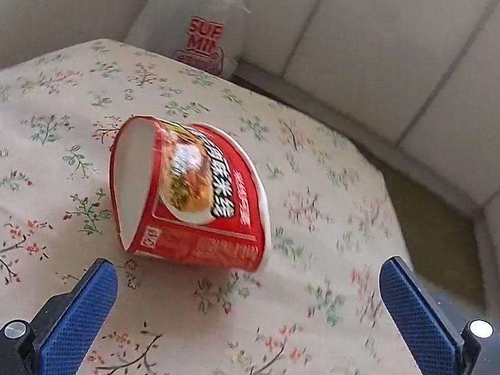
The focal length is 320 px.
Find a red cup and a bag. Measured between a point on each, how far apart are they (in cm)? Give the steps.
Red cup: pixel (187, 193), depth ≈ 18.3 cm
Bag: pixel (190, 20), depth ≈ 68.9 cm
Difference in the image plane ≈ 38.1 cm
Depth difference = 68.9 − 18.3 = 50.6 cm
Distance = √(difference in the image plane² + depth difference²) = √(38.1² + 50.6²) = 63.3 cm
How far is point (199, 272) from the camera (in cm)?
22.8
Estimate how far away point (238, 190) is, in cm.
20.8
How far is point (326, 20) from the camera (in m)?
0.774
